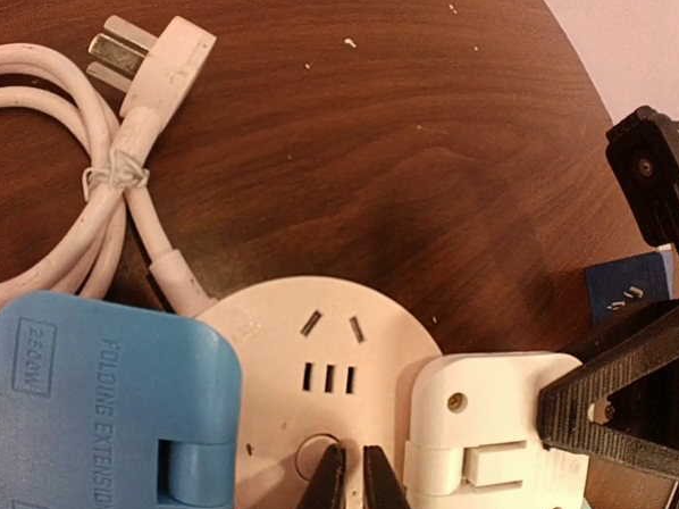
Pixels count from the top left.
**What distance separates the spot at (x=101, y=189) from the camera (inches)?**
4in

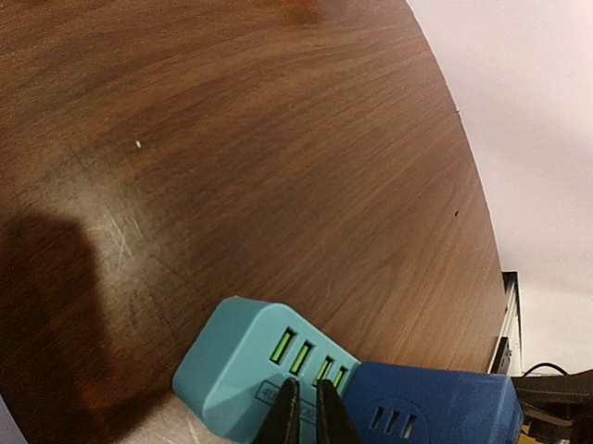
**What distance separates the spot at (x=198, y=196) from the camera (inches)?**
5in

